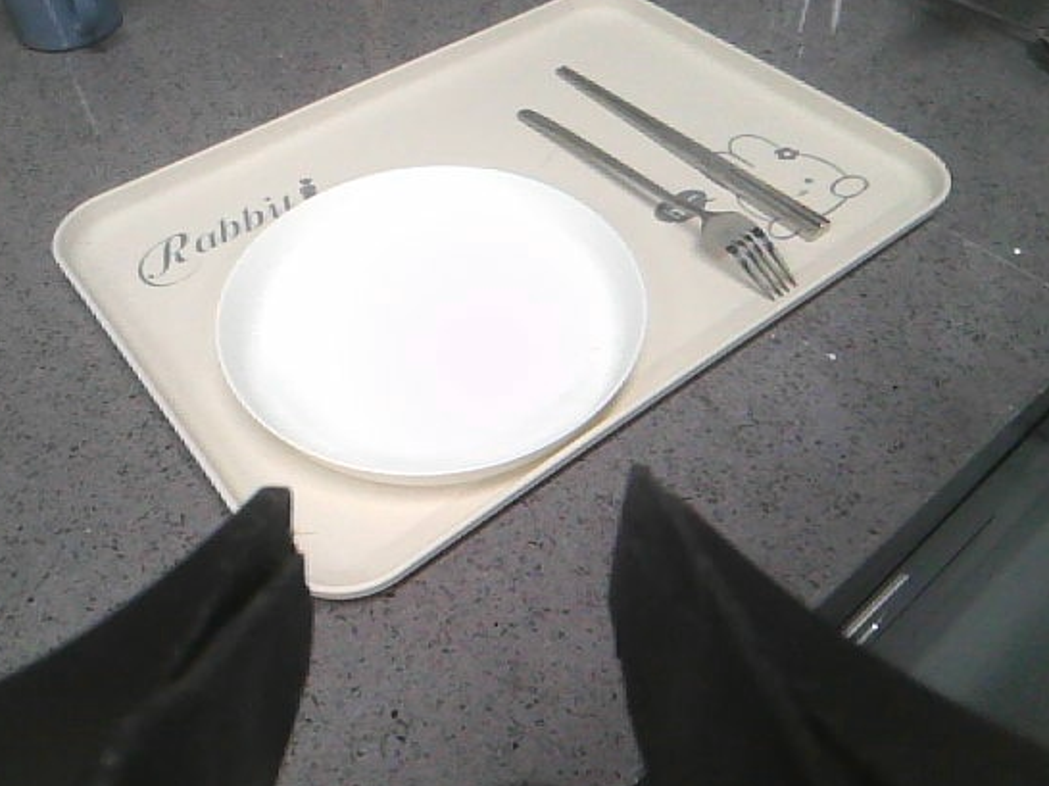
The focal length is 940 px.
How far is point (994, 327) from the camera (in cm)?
40.2
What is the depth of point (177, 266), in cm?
45.0
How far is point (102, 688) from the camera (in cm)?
7.3
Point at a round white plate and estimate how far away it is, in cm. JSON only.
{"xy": [431, 321], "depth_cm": 41.4}
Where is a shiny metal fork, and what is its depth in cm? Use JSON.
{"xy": [729, 235], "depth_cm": 43.1}
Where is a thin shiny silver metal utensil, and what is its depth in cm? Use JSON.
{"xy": [721, 170], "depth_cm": 47.8}
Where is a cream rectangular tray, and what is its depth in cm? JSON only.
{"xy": [148, 250], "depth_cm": 45.8}
